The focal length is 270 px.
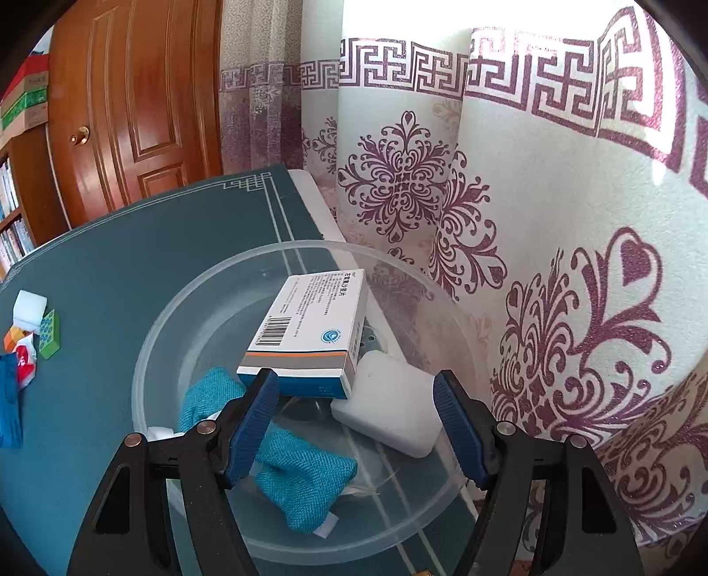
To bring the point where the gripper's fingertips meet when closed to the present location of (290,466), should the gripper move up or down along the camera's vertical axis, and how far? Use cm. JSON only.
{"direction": "down", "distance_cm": 3.4}

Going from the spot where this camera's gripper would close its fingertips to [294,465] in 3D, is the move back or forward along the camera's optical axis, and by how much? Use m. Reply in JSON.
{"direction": "back", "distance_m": 0.031}

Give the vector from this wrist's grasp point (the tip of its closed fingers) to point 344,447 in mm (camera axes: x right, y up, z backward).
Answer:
(-8, -49, -15)

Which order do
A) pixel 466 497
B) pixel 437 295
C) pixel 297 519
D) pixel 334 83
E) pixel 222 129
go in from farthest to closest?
pixel 222 129 → pixel 334 83 → pixel 437 295 → pixel 466 497 → pixel 297 519

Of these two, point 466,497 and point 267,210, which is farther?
point 267,210

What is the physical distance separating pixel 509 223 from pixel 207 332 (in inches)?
8.65

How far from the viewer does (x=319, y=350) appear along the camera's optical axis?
0.143m

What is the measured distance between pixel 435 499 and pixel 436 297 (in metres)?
0.135

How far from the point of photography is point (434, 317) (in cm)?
19.2

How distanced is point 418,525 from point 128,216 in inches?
21.42

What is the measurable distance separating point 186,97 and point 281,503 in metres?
1.029

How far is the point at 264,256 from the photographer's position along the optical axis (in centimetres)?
21.8

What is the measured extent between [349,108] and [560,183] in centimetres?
19.4

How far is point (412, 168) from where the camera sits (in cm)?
24.7

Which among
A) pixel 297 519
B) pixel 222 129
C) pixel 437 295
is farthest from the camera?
pixel 222 129

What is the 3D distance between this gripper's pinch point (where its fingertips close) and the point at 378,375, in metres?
0.023

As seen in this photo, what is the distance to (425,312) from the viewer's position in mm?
199

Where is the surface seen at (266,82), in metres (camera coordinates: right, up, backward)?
(-0.155, 0.381, -0.344)

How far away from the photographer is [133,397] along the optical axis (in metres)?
0.118

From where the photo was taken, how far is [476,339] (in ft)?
0.549

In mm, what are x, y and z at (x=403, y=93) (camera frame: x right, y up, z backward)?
(42, 178, -183)

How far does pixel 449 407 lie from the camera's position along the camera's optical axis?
9.2cm

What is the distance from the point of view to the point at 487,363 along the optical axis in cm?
15.4

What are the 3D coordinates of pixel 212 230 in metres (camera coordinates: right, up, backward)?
(-0.178, 0.088, -0.299)

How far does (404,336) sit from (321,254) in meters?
0.098

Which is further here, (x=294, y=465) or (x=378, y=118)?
(x=378, y=118)

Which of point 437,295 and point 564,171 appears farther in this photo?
point 437,295
